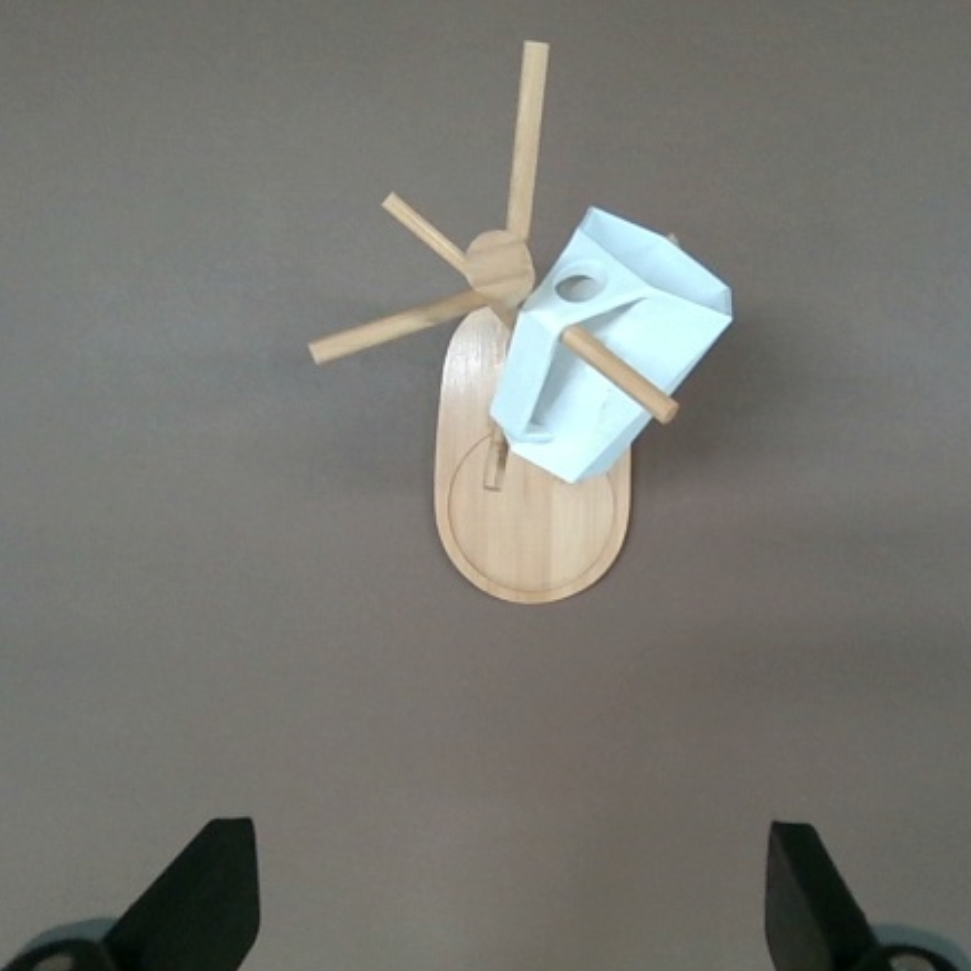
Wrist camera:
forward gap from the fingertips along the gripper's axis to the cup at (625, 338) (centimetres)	21
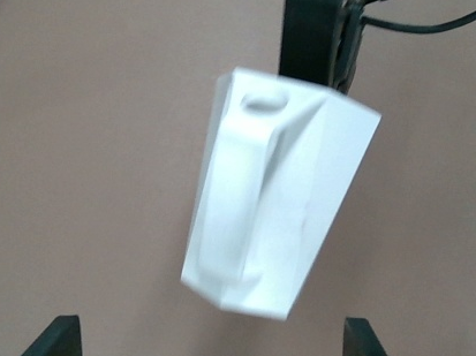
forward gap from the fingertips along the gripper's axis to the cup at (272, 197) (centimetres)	7
